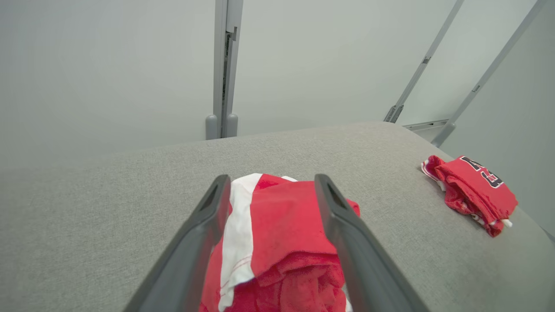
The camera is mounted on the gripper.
In camera coordinates, the spot at pixel (292,20) has a depth of 24.0 in.
As far as I can tell, the spot at pixel (48,113) is 18.7 in from the camera.
Looking at the spot at pixel (47,300) and the spot at pixel (416,33), the camera sits closer to the spot at pixel (47,300).
Measured from the camera, the spot at pixel (423,210) is 14.4 in away.
The actual distance between the spot at pixel (292,20) and the spot at pixel (48,113) is close to 26.6 in.
The range from the camera to the spot at pixel (288,79) is 28.9 in.
The photo places the spot at pixel (55,49) at a depth of 16.2 in.
